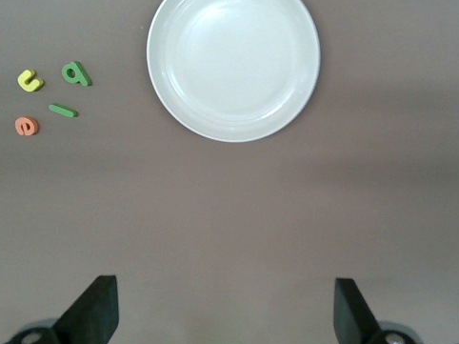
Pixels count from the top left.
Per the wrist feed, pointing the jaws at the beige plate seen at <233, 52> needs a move up.
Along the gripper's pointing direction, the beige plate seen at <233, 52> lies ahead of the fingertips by 30.0 centimetres.
